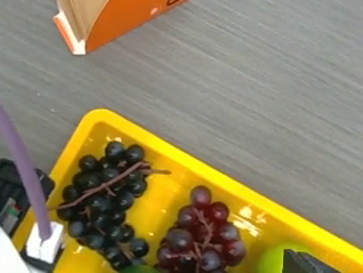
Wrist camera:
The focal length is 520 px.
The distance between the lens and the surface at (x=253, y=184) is 53.3 centimetres.
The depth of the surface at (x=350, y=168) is 55.3 centimetres.
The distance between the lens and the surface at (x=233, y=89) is 55.6 centimetres.
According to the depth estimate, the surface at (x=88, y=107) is 52.7 centimetres from the camera.
